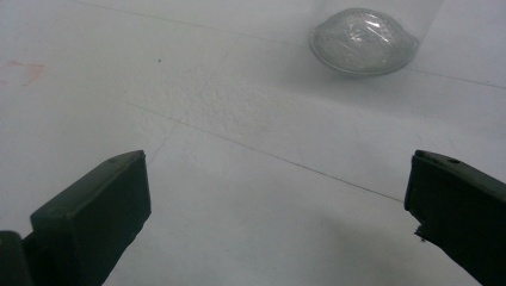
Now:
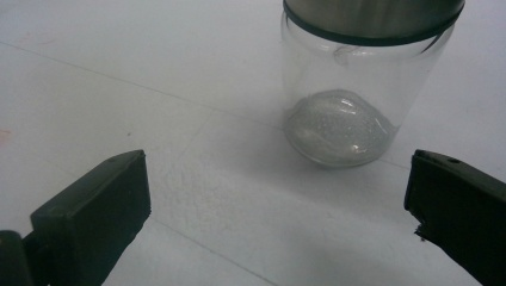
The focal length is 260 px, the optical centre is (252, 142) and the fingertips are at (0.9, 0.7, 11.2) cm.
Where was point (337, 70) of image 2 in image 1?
out of view
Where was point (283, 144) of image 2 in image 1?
[311, 60]
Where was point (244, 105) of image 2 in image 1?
[269, 29]
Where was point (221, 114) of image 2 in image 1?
[248, 39]
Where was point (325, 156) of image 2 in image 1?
[352, 67]
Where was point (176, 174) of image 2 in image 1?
[210, 90]
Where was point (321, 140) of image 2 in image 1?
[349, 52]
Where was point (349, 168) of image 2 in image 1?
[376, 76]
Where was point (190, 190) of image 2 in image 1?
[225, 102]
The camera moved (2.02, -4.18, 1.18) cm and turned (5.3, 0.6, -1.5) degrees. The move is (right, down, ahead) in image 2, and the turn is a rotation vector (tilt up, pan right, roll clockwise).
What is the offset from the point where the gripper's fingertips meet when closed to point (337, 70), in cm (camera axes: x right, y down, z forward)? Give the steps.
Match in image 1: out of view, so can't triangulate
Depth by eye ≈ 13.8 cm
Right of the camera = (x − centre x) × depth ÷ focal length = (337 − 252) × 13.8 ÷ 260 = 4.5 cm
Down from the camera = (y − centre y) × depth ÷ focal length = (70 − 142) × 13.8 ÷ 260 = -3.8 cm
Offset = (right, down, depth) − fingertips = (4.5, -3.8, 13.8) − (0.9, 0.7, 11.2) = (3.6, -4.5, 2.6) cm
Between the fingers? no
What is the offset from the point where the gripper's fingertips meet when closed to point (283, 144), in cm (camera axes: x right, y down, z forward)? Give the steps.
Match in image 1: (311, 60)
Lens distortion: small
With the camera's turn undone = (311, 60) rotated by (-5.3, -0.6, 1.5) degrees = (309, 87)
Disparity in y = 87 − 144 = -57 px
Pixels from centre = 87 − 142 = -55 px
Depth = (focal length × move down − pixels from centre × move ahead) ÷ disparity = (260 × (-4.18) − (-55) × 1.18) ÷ (-57) = (-1086.8 − (-64.9)) ÷ (-57) = -1021.9 ÷ (-57) = 17.9 cm
Right of the camera = (x − centre x) × depth ÷ focal length = (283 − 252) × 17.9 ÷ 260 = 2.1 cm
Down from the camera = (y − centre y) × depth ÷ focal length = (144 − 142) × 17.9 ÷ 260 = 0.1 cm
Offset = (right, down, depth) − fingertips = (2.1, 0.1, 17.9) − (0.9, 0.7, 11.2) = (1.2, -0.6, 6.7) cm
Between the fingers? no
